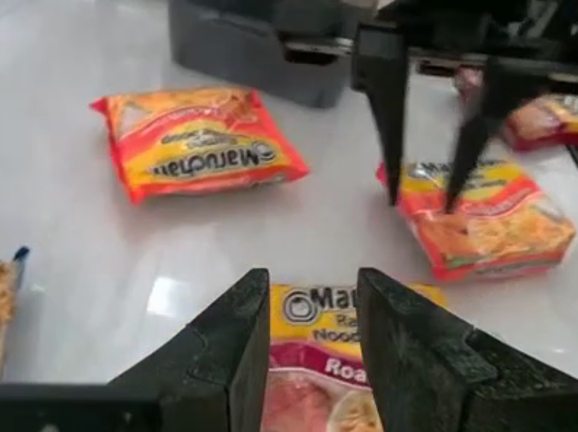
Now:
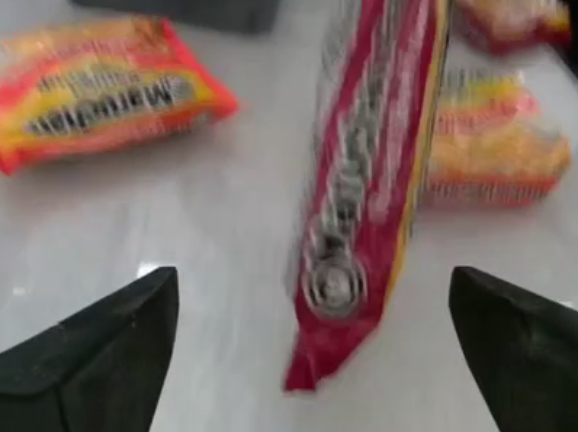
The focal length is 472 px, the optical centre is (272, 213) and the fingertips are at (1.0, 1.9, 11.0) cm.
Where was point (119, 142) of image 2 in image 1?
[217, 189]
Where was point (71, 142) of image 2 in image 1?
[183, 185]
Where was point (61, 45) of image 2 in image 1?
[178, 107]
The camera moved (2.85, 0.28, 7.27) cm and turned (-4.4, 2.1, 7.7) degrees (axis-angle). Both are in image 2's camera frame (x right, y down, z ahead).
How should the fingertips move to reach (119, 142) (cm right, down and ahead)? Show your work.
Match in image 1: (217, 189)
Lens distortion: small
Corrected for the turn = (217, 189) rotated by (4.4, -2.1, -7.7) degrees = (194, 161)
Shift in x = 194 - 119 = 75 px
Pixels from centre = 194 - 272 = -78 px
Depth = (focal length * move right - pixels from centre * move ahead) / shift = (472 * 2.85 - (-78) * 7.27) / 75 = (1345.2 - (-567.06)) / 75 = 1912.26 / 75 = 25.5 cm
Right of the camera = (x - centre x) * depth / focal length = (119 - 272) * 25.5 / 472 = -8.3 cm
Down from the camera = (y - centre y) * depth / focal length = (142 - 213) * 25.5 / 472 = -3.8 cm
From the fingertips = (right, down, depth) - fingertips = (-8.3, -3.8, 25.5) - (1.0, 1.9, 11.0) = (-9.3, -5.7, 14.5) cm
Between the fingers? no
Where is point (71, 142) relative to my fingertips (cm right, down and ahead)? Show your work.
Match in image 1: (183, 185)
Lens distortion: small
Corrected for the turn = (183, 185) rotated by (4.4, -2.1, -7.7) degrees = (159, 162)
Shift in x = 159 - 71 = 88 px
Pixels from centre = 159 - 272 = -113 px
Depth = (focal length * move right - pixels from centre * move ahead) / shift = (472 * 2.85 - (-113) * 7.27) / 88 = (1345.2 - (-821.51)) / 88 = 2166.71 / 88 = 24.6 cm
Right of the camera = (x - centre x) * depth / focal length = (71 - 272) * 24.6 / 472 = -10.5 cm
Down from the camera = (y - centre y) * depth / focal length = (142 - 213) * 24.6 / 472 = -3.7 cm
From the fingertips = (right, down, depth) - fingertips = (-10.5, -3.7, 24.6) - (1.0, 1.9, 11.0) = (-11.5, -5.6, 13.6) cm
Between the fingers? no
